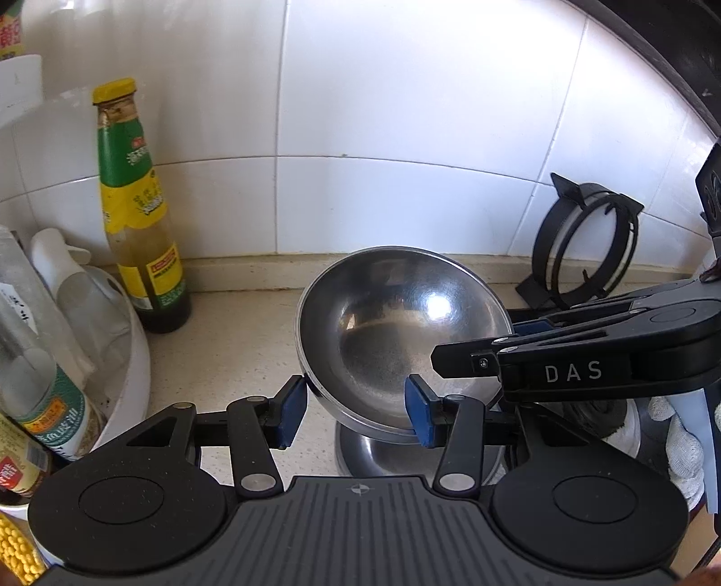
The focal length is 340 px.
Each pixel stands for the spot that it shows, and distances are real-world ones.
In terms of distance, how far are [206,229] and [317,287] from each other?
0.806 ft

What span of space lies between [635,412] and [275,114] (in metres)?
0.557

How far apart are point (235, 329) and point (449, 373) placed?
0.900 feet

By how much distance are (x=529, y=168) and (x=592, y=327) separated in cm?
34.3

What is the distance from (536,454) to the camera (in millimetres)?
63

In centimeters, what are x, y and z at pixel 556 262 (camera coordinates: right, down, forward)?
(25.2, -5.2, 37.7)

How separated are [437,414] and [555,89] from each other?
399 millimetres

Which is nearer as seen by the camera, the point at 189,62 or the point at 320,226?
the point at 189,62

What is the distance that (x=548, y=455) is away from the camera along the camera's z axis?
0.062 m

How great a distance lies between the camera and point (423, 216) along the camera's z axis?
1.292ft

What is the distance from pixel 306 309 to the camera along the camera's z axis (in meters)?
0.163

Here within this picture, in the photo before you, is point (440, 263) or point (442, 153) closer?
point (440, 263)

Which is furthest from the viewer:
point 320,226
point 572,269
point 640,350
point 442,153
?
point 572,269

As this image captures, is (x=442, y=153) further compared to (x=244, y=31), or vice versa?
(x=442, y=153)

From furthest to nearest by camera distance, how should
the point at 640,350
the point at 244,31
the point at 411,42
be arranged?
the point at 411,42, the point at 244,31, the point at 640,350

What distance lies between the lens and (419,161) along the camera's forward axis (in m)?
0.340

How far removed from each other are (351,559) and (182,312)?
1.184ft

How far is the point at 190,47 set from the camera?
0.206 metres

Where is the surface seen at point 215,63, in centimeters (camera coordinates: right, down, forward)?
(-13.1, -21.6, 22.5)

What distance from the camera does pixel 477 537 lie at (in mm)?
44

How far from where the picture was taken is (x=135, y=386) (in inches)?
9.36

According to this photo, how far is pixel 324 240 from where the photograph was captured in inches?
15.44

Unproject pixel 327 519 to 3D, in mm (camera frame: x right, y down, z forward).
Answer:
(-6, 37, 49)
